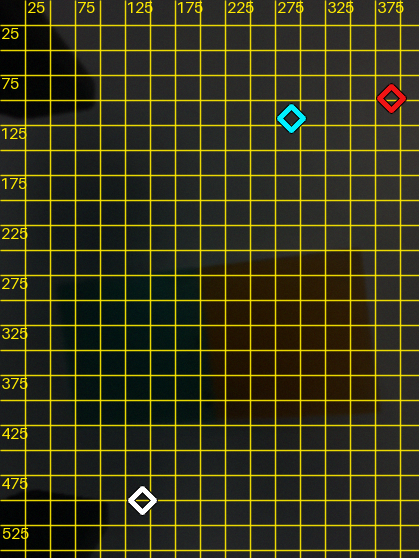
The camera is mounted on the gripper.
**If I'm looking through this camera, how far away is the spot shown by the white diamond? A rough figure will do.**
0.18 m.

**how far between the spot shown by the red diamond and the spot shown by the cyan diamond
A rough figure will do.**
0.03 m.

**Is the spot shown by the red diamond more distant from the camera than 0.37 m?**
No.

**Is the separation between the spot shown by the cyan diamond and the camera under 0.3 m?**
Yes.

